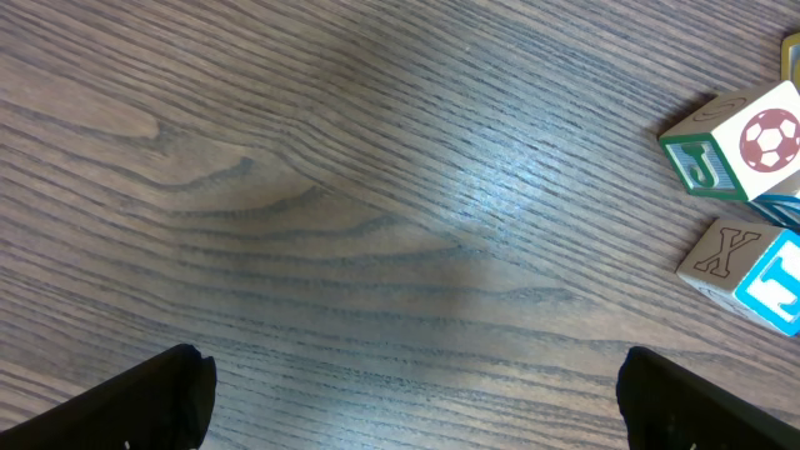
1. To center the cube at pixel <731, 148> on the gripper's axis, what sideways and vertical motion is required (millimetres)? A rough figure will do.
113 to the right, 36 up
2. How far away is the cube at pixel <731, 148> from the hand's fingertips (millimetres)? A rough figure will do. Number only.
135
